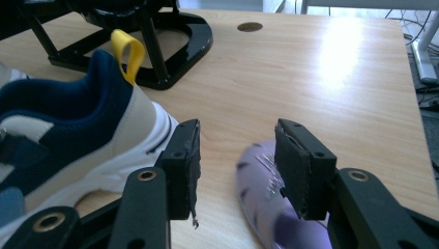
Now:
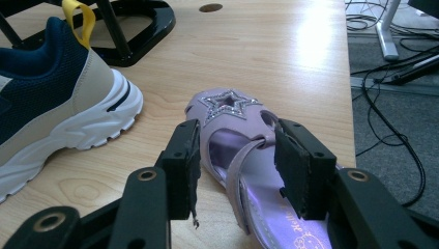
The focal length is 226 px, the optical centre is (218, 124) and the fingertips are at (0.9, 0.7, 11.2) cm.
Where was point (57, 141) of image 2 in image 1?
[91, 185]
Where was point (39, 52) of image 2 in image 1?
[82, 86]
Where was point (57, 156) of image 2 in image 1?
[89, 197]
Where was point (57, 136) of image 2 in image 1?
[91, 180]
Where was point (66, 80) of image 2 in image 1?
[108, 123]
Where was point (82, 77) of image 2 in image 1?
[124, 118]
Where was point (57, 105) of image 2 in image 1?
[95, 149]
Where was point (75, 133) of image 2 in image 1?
[110, 177]
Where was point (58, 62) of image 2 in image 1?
[102, 104]
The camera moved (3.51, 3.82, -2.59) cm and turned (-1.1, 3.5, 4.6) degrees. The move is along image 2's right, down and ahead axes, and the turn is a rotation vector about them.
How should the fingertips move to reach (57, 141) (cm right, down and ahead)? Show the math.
Same point in image 1: (91, 185)
Lens distortion: small
With the camera's turn undone = (91, 185) rotated by (1.1, -3.5, -4.6) degrees = (78, 193)
Shift in y = 193 − 141 = 52 px
Pixels from centre = 193 − 124 = 69 px
Depth = (focal length × move down − pixels from centre × move ahead) ÷ shift = (226 × 3.82 − 69 × (-2.59)) ÷ 52 = (863.32 − (-178.71)) ÷ 52 = 1042.03 ÷ 52 = 20.0 cm
Right of the camera ≈ -14.4 cm
Down from the camera ≈ 1.6 cm
From the fingertips = (right, down, depth) − fingertips = (-14.4, 1.6, 20.0) − (0.9, 0.7, 11.2) = (-15.3, 0.9, 8.8) cm
Between the fingers? no
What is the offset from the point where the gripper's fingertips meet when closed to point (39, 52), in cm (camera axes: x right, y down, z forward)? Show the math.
Same point in image 1: (82, 86)
Lens distortion: small
With the camera's turn undone = (82, 86) rotated by (1.1, -3.5, -4.6) degrees = (59, 92)
Shift in y = 92 − 52 = 40 px
Pixels from centre = 92 − 124 = -32 px
Depth = (focal length × move down − pixels from centre × move ahead) ÷ shift = (226 × 3.82 − (-32) × (-2.59)) ÷ 40 = (863.32 − 82.88) ÷ 40 = 780.44 ÷ 40 = 19.5 cm
Right of the camera ≈ -15.6 cm
Down from the camera ≈ -6.3 cm
From the fingertips = (right, down, depth) − fingertips = (-15.6, -6.3, 19.5) − (0.9, 0.7, 11.2) = (-16.5, -7.0, 8.3) cm
Between the fingers? no
